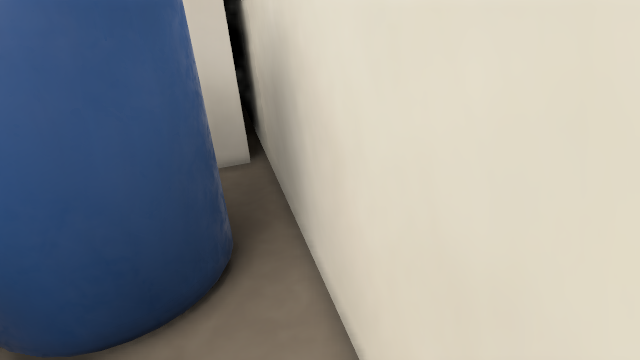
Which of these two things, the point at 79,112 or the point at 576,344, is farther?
the point at 79,112

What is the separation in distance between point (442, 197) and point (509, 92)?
0.261ft

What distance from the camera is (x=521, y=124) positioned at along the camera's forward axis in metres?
0.152

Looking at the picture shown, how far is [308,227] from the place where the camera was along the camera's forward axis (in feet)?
2.240

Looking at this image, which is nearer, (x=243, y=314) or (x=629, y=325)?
(x=629, y=325)

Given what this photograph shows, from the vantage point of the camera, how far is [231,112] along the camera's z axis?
1.054m

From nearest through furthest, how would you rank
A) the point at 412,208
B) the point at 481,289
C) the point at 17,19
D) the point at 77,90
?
the point at 481,289
the point at 412,208
the point at 17,19
the point at 77,90

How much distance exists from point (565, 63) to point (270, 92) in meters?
0.732

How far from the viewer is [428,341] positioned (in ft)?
0.912

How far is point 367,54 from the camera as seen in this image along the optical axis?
28.5 centimetres

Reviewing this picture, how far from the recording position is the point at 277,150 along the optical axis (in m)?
0.894

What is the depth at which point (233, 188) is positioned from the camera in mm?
983

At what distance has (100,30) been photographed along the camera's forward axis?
42.1 cm

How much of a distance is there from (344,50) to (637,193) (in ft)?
0.837

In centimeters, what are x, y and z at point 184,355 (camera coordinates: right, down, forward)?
(-18.1, 23.5, 52.9)

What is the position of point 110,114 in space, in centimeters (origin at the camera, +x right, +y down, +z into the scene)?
(-23.8, -7.4, 44.9)

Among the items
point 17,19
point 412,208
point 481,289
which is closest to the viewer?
point 481,289

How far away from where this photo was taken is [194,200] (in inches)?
22.65

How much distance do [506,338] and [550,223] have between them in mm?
72

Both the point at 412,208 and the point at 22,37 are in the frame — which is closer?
the point at 412,208

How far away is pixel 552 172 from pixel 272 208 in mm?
759

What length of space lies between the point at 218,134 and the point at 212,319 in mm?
596

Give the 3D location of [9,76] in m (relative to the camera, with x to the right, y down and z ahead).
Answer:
(-0.304, -0.101, 0.387)
